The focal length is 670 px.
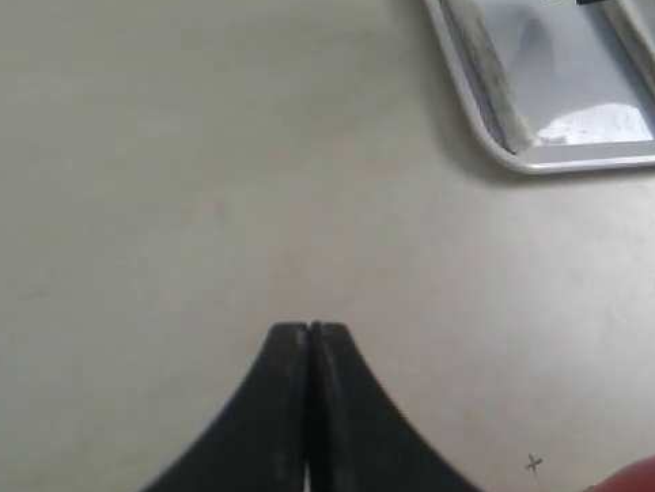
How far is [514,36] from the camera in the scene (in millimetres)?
413

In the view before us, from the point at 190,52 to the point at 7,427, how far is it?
0.192 meters

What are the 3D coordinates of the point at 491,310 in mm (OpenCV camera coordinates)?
(80, 31, 332)

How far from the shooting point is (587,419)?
327mm

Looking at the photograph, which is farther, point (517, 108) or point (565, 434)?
point (517, 108)

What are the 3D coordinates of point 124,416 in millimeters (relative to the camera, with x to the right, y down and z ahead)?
(-77, 65, 260)

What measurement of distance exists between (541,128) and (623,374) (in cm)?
14.1

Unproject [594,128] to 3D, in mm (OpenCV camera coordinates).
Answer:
(160, -71, 404)

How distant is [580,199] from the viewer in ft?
1.248

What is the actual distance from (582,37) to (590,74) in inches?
1.15

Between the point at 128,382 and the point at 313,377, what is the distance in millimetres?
187

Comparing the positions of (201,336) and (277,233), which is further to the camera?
(277,233)

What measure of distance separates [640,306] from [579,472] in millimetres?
100

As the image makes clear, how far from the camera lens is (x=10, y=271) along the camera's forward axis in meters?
0.266

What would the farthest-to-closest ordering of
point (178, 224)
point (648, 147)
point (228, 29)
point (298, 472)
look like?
point (648, 147)
point (228, 29)
point (178, 224)
point (298, 472)

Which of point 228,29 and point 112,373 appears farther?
point 228,29

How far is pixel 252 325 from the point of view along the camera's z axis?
0.290 metres

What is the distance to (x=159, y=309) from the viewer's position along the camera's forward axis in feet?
0.917

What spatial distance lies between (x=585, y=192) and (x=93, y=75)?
27.2 cm

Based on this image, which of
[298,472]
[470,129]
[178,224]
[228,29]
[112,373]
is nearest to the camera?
[298,472]

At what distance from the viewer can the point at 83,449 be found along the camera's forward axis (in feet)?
0.824

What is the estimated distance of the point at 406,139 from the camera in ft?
1.171

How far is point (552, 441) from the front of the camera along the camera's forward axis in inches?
12.44
